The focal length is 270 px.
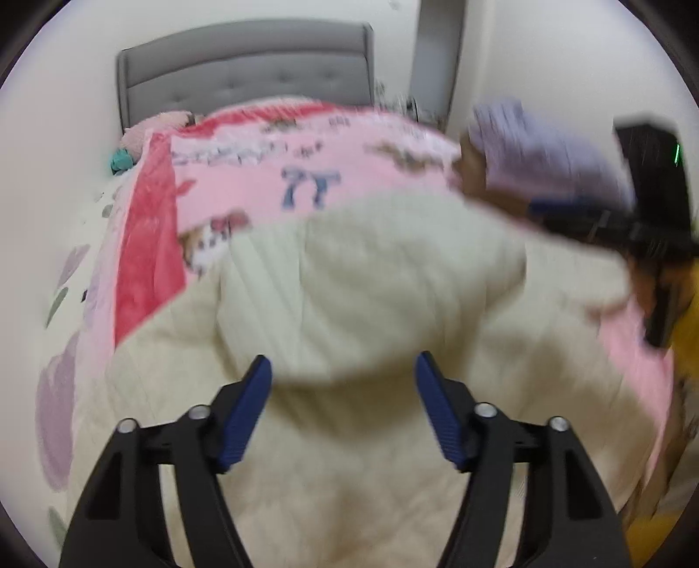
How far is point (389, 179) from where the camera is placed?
566 mm

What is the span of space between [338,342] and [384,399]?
61 mm

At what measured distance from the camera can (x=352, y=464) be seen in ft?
0.543

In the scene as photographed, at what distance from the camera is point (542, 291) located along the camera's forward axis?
31.0cm

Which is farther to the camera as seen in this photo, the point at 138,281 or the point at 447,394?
the point at 138,281

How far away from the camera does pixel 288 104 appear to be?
41.59 inches

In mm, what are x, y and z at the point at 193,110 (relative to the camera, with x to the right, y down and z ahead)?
(-805, -963, 997)

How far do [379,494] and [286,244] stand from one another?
237 millimetres

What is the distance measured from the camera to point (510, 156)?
388 millimetres

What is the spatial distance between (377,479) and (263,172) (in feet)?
2.005

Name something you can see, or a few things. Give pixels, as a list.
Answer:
- cream quilted jacket (371,280)

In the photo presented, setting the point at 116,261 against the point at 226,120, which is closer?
the point at 116,261

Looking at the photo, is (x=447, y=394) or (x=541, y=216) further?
(x=541, y=216)

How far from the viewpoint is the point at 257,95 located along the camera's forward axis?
112.3 cm

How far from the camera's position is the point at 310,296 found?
0.227m

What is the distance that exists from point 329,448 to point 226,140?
0.975 metres

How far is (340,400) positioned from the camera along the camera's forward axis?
0.661ft

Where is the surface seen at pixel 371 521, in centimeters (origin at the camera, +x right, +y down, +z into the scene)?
(1.8, 16.1, 13.7)
